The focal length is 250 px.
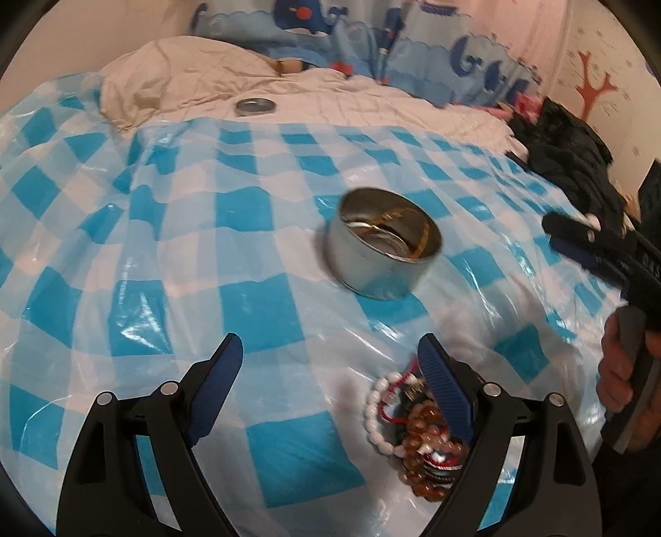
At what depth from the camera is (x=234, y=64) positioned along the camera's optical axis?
615 millimetres

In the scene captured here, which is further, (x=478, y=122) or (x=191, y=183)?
(x=478, y=122)

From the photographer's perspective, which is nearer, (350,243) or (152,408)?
(152,408)

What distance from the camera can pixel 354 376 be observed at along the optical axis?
16.3 centimetres

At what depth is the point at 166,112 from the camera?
446mm

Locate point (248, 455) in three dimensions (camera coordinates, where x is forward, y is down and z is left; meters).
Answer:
(0.110, 0.104, 0.045)

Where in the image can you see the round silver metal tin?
(384, 248)

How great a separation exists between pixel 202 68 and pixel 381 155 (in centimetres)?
66.9

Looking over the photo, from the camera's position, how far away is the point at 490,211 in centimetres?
32.7

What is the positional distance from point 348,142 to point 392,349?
36.1cm

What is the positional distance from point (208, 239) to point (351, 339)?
14.1 centimetres

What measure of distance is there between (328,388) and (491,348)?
0.496 feet

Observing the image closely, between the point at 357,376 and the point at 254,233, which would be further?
the point at 254,233

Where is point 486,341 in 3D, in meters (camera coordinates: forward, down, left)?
(0.192, 0.065, -0.143)

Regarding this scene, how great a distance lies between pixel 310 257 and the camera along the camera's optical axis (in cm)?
21.8

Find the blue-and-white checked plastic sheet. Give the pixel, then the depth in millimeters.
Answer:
(256, 298), 180 millimeters

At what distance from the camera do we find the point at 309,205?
26.3cm

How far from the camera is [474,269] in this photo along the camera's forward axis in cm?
23.2

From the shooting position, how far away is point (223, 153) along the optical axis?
0.293 metres
